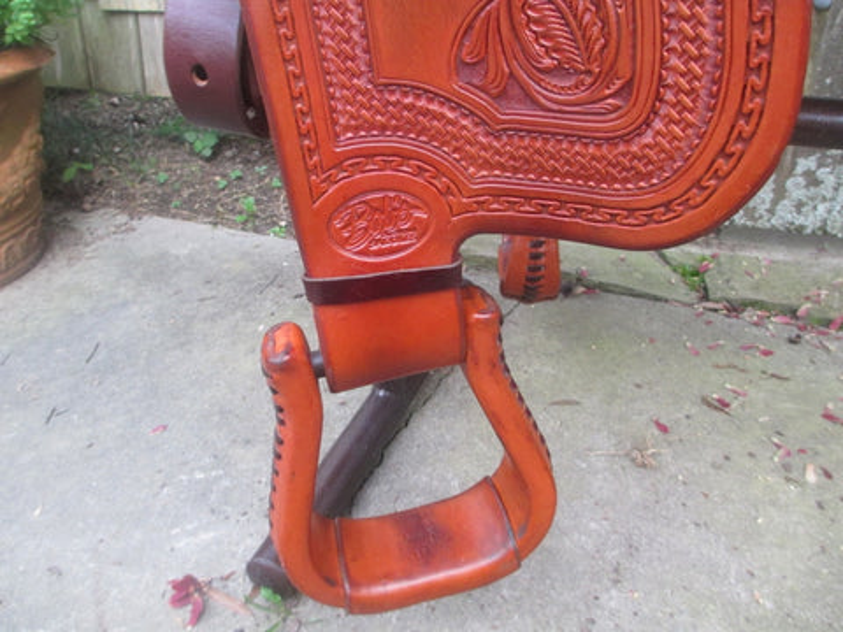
1. How far back from the leather strap at (381, 285) is the stirrup at (424, 531) along the optical axis? Give it in cm. Answer in JSON.
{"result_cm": 9.7}
2. Please tell me the depth of the point at (381, 136) as seen from the camera. Give it in cm. Answer in JSON.
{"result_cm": 42.9}
3. The point at (422, 216) is how far from the camera? Give it in cm. Answer in JSON.
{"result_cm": 44.5}
